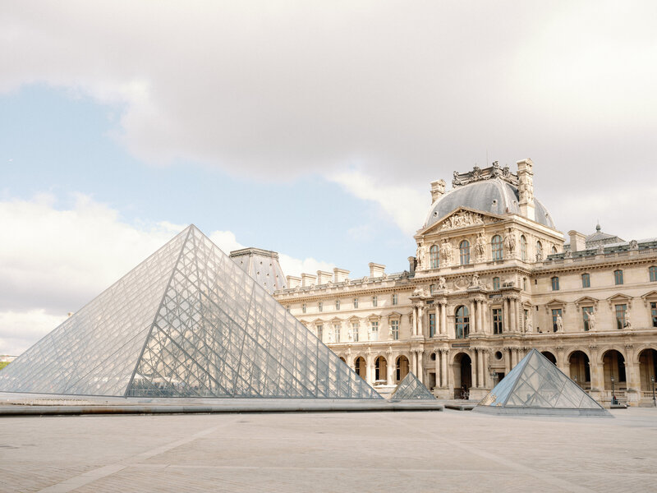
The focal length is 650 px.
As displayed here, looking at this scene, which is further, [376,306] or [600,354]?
[376,306]

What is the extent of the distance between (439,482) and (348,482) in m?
1.21

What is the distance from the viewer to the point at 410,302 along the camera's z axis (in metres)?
63.0

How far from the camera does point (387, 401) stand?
31.7m

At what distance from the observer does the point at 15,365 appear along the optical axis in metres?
36.8

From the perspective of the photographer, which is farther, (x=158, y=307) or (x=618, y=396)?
(x=618, y=396)

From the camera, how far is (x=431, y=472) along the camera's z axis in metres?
9.43

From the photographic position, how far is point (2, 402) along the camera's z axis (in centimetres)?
2595

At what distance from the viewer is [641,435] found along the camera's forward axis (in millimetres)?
16797

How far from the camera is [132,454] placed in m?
10.7

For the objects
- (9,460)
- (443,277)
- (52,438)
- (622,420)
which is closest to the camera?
(9,460)

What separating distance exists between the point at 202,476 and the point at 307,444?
4.63 meters

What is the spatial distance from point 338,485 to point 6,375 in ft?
110

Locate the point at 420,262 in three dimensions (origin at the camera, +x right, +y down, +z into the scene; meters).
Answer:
(8.59, 1.49, 60.41)

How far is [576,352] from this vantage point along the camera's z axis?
52688mm

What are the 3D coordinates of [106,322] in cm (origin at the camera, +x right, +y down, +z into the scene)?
(-1157, 396, 3384)

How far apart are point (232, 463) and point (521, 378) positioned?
20.1 meters

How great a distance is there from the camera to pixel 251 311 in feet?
107

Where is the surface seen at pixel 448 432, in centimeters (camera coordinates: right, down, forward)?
(309, 478, 1670)

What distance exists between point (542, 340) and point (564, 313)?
9.82 ft

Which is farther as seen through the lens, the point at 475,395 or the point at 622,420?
the point at 475,395

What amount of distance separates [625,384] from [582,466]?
44004 mm

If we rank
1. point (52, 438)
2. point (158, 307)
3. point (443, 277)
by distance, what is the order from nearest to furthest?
point (52, 438) < point (158, 307) < point (443, 277)
